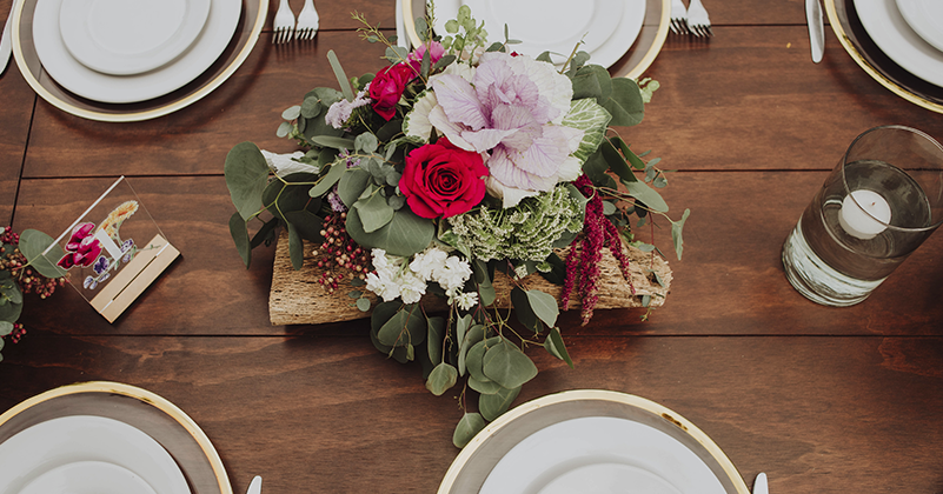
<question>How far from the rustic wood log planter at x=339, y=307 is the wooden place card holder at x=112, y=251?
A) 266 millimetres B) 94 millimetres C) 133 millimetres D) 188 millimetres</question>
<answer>A)</answer>
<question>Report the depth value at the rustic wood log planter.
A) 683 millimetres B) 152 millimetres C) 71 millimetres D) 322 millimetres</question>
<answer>A)</answer>
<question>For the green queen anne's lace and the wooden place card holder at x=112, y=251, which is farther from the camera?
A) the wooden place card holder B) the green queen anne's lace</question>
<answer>A)</answer>
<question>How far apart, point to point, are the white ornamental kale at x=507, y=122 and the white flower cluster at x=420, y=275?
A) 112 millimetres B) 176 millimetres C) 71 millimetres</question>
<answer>B)</answer>
